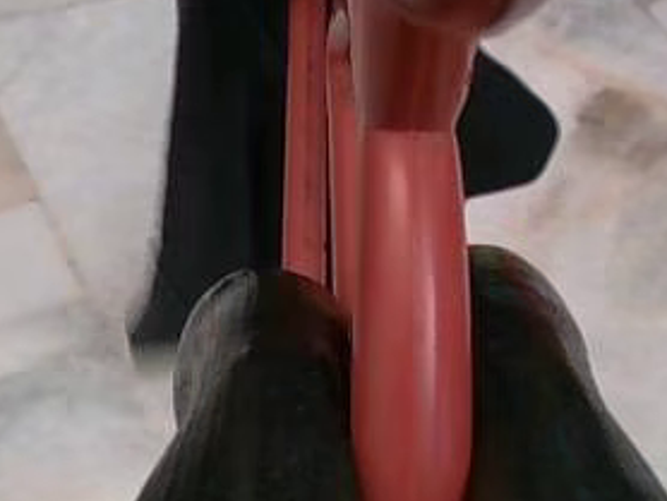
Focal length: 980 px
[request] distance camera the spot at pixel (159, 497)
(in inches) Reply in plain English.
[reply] Relative to the camera, the spot at pixel (159, 497) sits at a depth of 2.4in.
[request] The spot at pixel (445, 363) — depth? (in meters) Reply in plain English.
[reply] From where the picture was taken, the spot at pixel (445, 363) is about 0.065m away.
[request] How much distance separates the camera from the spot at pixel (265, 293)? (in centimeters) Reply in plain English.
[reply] Looking through the camera, the spot at pixel (265, 293) is about 7.9cm away.
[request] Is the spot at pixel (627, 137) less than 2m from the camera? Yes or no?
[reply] Yes
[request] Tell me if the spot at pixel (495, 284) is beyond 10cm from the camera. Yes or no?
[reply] No
